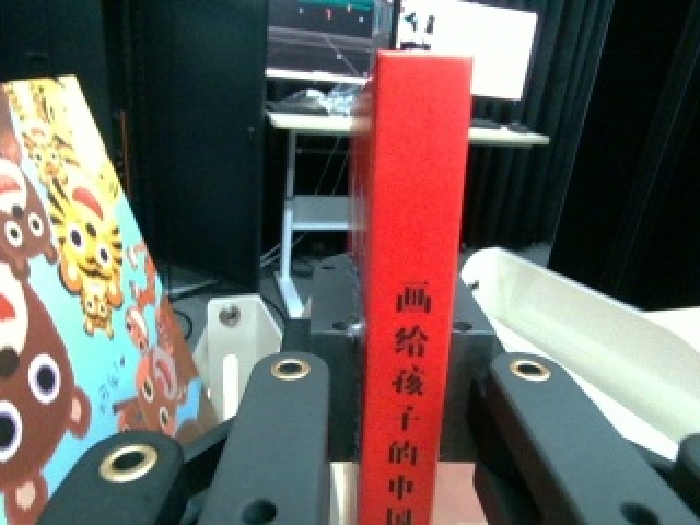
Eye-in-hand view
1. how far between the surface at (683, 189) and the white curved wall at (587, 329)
About 171 centimetres.
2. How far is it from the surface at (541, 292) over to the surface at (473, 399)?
About 19 centimetres.
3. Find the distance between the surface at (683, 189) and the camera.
About 160 centimetres.
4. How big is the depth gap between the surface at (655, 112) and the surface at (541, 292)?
About 129 centimetres.
